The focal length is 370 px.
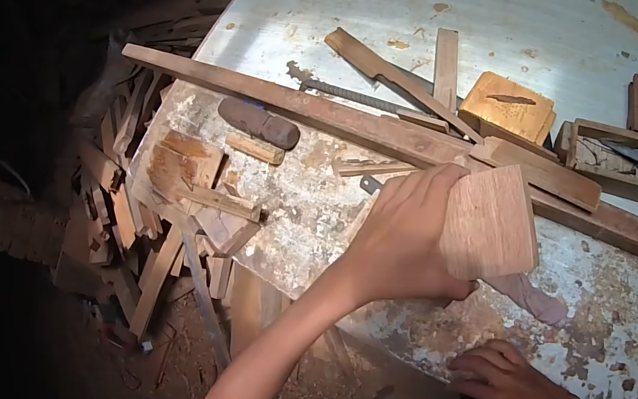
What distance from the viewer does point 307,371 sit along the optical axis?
51.17 inches

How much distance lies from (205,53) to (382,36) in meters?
0.40

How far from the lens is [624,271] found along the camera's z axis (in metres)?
0.33

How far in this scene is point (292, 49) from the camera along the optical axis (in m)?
0.63

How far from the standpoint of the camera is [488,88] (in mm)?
423

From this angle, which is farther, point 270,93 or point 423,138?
point 270,93

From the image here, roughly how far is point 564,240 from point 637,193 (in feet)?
0.37

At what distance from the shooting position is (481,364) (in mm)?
342

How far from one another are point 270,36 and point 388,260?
54.8 cm

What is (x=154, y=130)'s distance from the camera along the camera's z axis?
0.71 meters

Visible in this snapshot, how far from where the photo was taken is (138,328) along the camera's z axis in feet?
5.08

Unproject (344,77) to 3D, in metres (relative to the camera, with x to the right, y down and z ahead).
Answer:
(0.036, -0.193, 0.566)

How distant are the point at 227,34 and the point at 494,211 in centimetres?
67.4

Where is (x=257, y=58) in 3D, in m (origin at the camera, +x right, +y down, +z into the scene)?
(-0.126, -0.262, 0.664)

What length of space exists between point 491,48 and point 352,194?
304 millimetres

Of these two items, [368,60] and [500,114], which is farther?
[368,60]

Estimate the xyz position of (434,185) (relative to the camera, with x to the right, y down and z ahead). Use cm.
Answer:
(9.1, -1.1, 28.4)

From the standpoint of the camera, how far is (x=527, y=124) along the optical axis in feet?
1.27

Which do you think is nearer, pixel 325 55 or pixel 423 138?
pixel 423 138

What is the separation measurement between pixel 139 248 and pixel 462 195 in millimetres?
1892

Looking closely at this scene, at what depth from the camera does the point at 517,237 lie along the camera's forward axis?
0.874 ft
